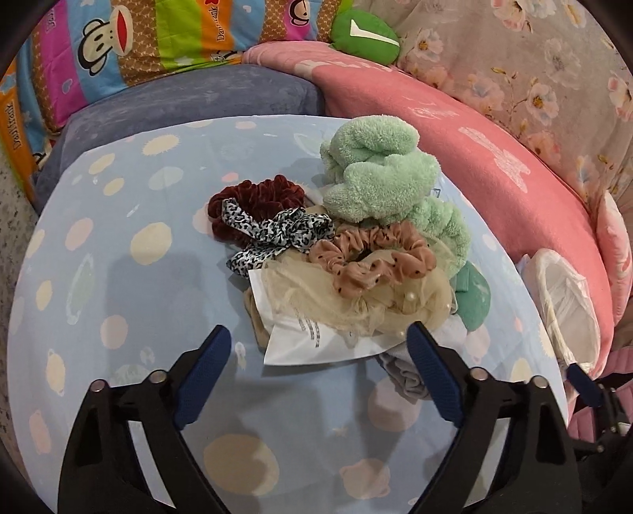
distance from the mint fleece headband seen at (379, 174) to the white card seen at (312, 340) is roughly 0.11 meters
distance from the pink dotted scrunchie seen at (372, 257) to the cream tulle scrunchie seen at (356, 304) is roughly 0.03 meters
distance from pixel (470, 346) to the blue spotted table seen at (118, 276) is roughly 0.34 meters
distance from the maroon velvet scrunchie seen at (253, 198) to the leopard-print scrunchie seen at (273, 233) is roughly 0.07 meters
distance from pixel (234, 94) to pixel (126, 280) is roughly 0.52 meters
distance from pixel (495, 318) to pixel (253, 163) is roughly 0.34 meters
